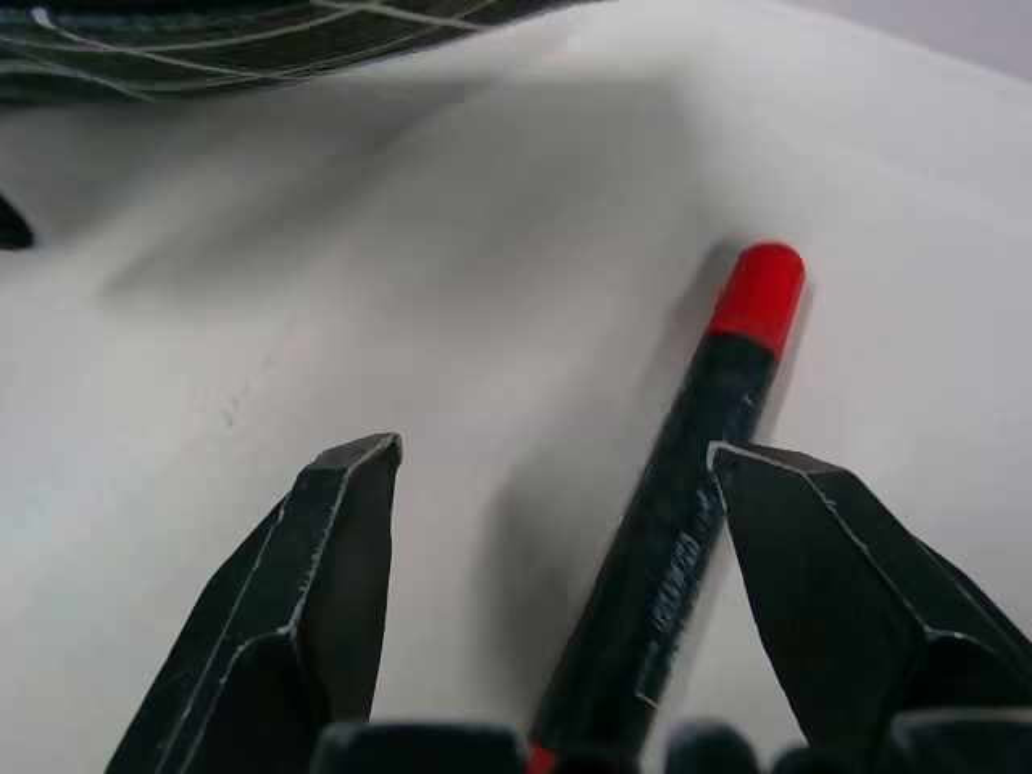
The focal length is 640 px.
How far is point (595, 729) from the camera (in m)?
0.109
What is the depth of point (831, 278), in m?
0.172
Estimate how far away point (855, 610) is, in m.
0.067
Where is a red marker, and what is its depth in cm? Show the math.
Pixel: (678, 531)
Edges: (630, 500), (717, 530)
Size in the image = √((717 - 630)² + (530 - 500)²) = 92 px
Real size ≈ 1.8 cm
Depth = focal length × real size / size in the image = 640 × 1.8 / 92 = 12.5 cm
